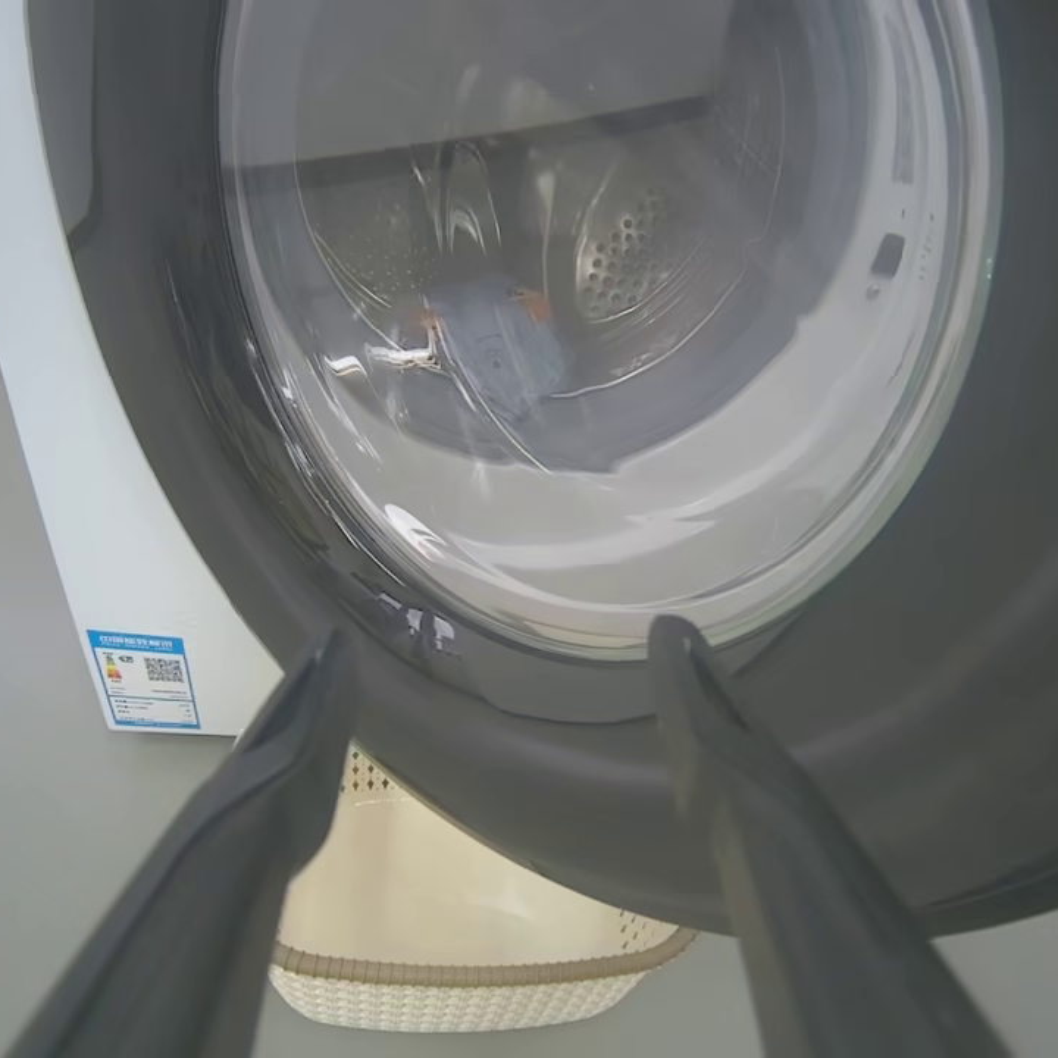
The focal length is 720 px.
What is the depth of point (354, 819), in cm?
55.3
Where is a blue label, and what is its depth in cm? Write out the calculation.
Position in the image: (144, 681)
Edge pixels: (102, 689), (190, 671)
Size in the image = sqrt((190 - 102)**2 + (689 - 671)**2) = 90 px
True size ~ 6.9 cm
Distance = focal length * true size / size in the image = 720 * 6.9 / 90 = 55.2 cm
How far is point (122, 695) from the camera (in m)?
0.53
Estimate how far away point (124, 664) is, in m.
0.52
